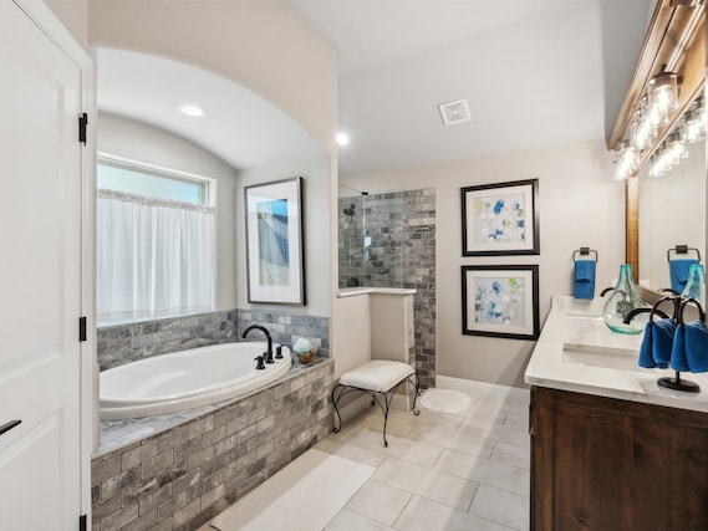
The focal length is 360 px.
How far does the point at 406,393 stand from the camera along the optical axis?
3.44 meters

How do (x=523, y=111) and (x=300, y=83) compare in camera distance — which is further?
(x=523, y=111)

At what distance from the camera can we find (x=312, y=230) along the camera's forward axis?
9.99ft

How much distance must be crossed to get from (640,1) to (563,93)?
0.76m

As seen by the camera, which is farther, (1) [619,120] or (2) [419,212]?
(2) [419,212]

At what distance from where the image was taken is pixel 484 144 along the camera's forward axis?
3601 millimetres

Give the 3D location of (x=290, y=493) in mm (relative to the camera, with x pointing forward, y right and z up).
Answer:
(2134, -379, -1359)

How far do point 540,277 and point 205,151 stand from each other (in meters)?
3.38

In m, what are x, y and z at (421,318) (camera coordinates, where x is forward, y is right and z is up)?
(4.01, 0.75, -0.60)

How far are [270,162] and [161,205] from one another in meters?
1.01

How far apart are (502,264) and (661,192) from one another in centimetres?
159

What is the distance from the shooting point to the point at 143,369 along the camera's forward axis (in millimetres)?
2672

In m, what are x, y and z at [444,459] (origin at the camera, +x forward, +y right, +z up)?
(2.52, 0.64, -1.36)

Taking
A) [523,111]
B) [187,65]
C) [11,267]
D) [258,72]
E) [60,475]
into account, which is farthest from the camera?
[523,111]

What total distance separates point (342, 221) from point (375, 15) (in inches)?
74.5

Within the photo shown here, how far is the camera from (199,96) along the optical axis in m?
2.28

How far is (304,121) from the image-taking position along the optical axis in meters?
2.67

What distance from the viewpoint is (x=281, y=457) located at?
2381 mm

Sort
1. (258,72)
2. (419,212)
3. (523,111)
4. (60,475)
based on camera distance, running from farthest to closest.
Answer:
1. (419,212)
2. (523,111)
3. (258,72)
4. (60,475)

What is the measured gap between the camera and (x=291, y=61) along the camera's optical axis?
255cm

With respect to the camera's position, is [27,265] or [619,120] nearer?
[27,265]

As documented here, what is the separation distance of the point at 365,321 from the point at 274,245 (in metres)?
1.13

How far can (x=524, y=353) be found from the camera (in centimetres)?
358
